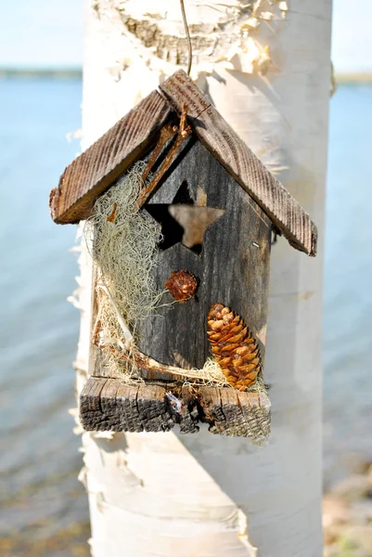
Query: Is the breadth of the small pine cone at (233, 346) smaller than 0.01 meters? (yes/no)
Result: no
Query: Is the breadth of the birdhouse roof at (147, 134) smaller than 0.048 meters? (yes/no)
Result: no
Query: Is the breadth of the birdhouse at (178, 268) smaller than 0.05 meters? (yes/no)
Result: no
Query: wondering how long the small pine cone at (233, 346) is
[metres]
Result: I'd put the small pine cone at (233, 346) at 0.044 meters.
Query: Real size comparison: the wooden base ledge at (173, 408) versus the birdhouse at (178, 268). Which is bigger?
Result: The birdhouse wins.
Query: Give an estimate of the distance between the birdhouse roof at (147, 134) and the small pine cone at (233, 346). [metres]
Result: It comes to 0.112 meters.
